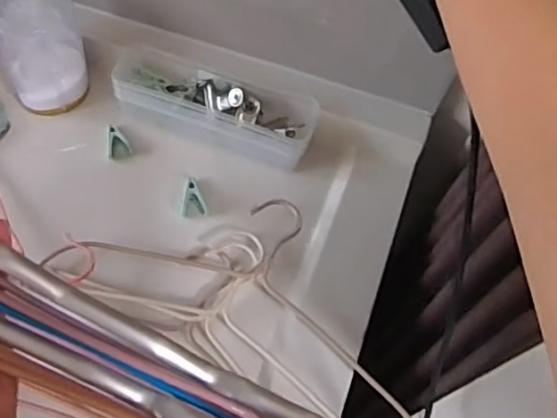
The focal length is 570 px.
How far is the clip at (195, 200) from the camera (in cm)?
68.6
